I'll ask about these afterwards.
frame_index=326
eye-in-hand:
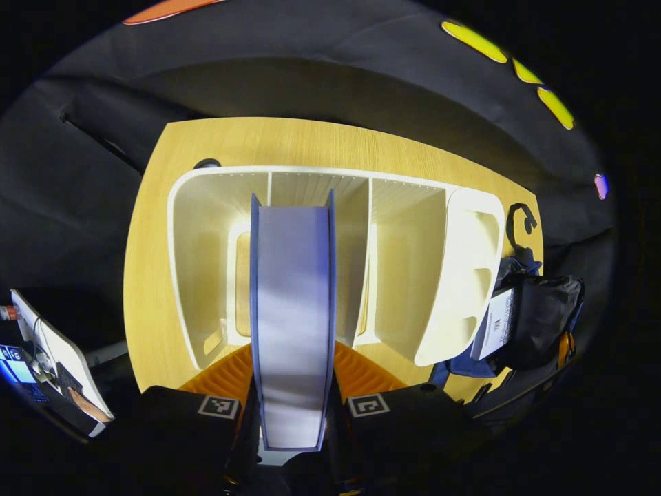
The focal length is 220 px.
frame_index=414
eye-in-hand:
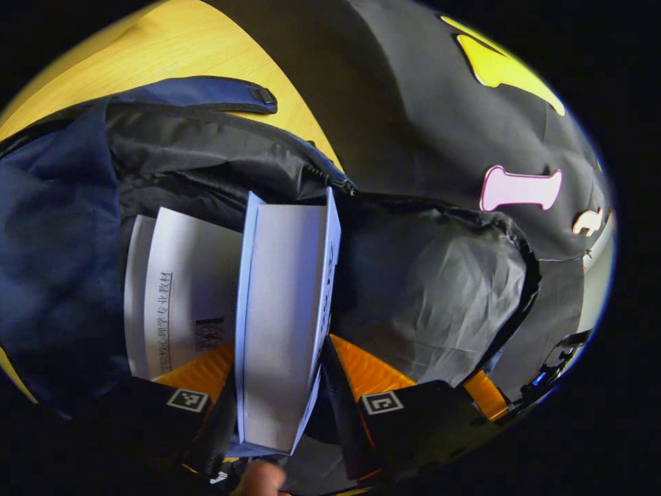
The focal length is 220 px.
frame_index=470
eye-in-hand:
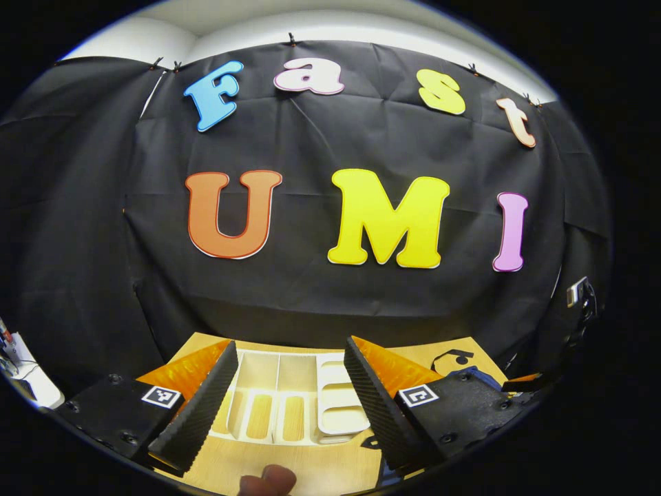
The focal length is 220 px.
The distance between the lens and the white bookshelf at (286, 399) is 40 centimeters.
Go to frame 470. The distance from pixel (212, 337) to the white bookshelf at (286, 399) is 36 centimeters.
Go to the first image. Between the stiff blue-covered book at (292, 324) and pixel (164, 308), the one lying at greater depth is pixel (164, 308).
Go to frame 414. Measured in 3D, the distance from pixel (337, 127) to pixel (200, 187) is 38 centimeters.
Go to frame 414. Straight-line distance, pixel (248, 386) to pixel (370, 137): 49 centimeters.
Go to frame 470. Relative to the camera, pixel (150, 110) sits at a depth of 42 centimeters.
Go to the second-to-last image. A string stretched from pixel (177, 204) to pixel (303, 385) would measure 14 centimeters.
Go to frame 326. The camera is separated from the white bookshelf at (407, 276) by 26 centimeters.
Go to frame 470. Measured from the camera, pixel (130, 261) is 50 centimeters away.
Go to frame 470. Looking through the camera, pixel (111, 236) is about 42 centimeters away.
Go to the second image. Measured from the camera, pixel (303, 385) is 8 centimeters away.
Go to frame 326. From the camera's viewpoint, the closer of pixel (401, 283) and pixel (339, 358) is pixel (339, 358).
